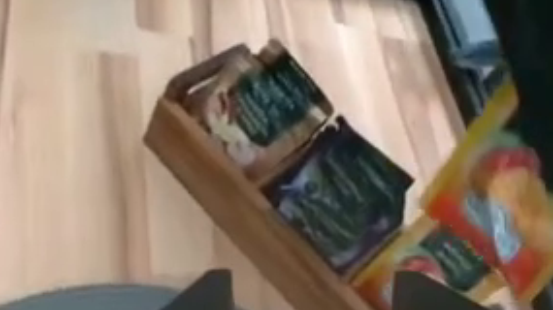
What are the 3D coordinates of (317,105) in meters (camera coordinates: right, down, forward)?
(0.025, -0.031, 0.400)

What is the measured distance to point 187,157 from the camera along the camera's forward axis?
403mm

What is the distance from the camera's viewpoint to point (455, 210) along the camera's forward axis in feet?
0.883

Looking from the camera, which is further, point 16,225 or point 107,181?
point 107,181

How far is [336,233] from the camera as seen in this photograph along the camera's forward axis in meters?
0.373

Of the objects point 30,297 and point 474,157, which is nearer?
point 474,157

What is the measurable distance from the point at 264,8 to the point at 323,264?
0.272 m

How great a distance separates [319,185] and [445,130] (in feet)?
0.723

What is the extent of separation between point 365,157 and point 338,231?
0.050m

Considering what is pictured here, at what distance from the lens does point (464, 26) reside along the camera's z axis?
623 mm

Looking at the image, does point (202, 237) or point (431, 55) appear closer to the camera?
point (202, 237)

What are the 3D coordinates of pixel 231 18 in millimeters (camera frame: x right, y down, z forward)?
(-38, -114, 535)

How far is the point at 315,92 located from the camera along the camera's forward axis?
0.404 meters

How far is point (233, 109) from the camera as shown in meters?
0.386

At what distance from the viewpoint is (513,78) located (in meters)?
0.231

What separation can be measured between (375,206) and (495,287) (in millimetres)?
90

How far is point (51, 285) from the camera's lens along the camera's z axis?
348 mm

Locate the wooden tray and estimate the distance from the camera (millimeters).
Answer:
[286,248], 380 millimeters
